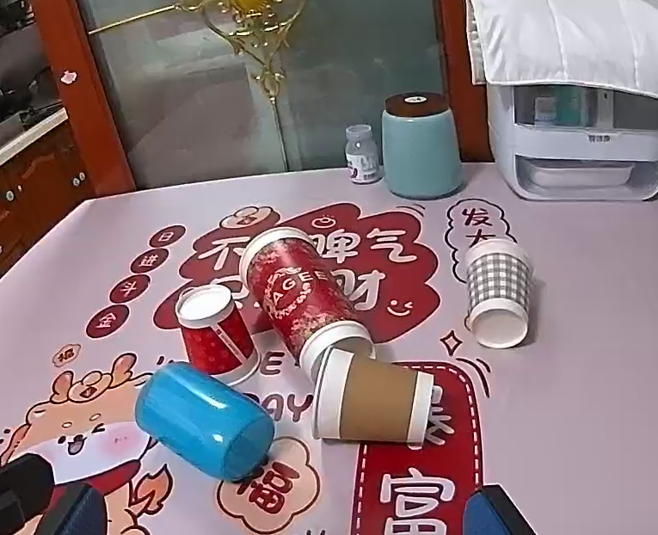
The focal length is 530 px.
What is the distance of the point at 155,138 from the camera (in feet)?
3.15

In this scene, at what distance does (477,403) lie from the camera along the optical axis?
0.42 meters

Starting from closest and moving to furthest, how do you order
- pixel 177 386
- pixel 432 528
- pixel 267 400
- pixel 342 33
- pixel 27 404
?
1. pixel 432 528
2. pixel 177 386
3. pixel 267 400
4. pixel 27 404
5. pixel 342 33

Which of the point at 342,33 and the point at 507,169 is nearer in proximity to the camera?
the point at 507,169

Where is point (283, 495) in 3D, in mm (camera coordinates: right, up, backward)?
(-33, -171, -371)

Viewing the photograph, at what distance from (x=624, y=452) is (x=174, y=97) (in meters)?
0.89

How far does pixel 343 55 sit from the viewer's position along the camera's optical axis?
84.2cm

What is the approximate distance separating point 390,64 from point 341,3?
0.13 m

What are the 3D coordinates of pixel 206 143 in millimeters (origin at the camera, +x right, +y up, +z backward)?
(-224, 238, -959)

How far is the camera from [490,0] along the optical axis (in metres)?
0.59

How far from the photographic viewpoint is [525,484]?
0.35 metres

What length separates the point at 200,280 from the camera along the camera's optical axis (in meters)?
0.65

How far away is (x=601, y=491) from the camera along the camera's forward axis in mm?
331

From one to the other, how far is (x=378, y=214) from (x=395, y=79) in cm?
27.9

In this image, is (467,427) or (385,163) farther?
(385,163)

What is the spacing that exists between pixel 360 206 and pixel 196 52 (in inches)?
16.33

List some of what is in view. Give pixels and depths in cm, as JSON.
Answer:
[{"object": "brown paper cup", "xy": [374, 405], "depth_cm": 37.2}, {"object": "grey checked cup", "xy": [499, 292], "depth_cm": 45.6}, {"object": "tall red patterned cup", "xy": [303, 298], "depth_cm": 46.3}, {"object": "blue cup", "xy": [204, 422], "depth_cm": 37.4}, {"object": "small red cup", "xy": [212, 328], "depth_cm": 45.4}]

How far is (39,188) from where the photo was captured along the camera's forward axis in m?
1.82
